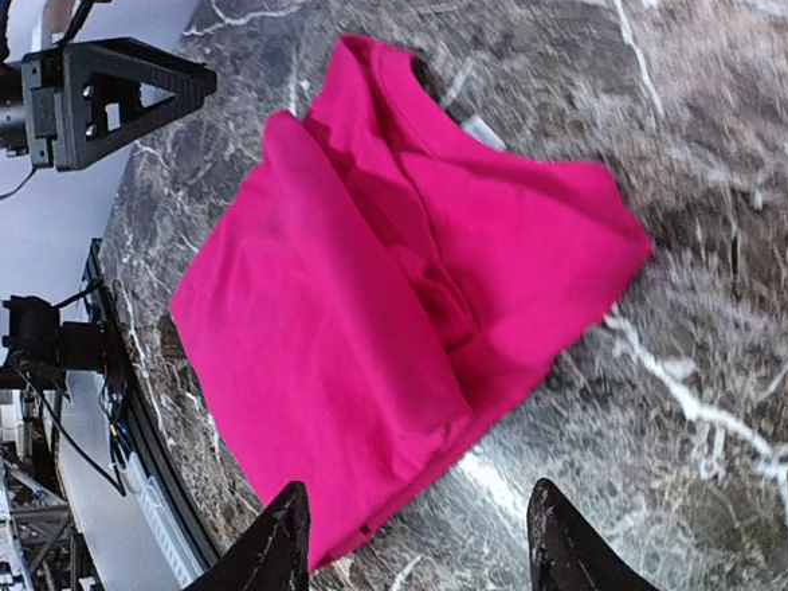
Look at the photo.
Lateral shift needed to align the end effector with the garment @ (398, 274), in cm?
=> 0.9 centimeters left
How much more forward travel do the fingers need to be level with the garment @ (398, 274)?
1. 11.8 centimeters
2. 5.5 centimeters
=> 1
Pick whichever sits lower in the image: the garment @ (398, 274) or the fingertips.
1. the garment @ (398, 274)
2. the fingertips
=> 2
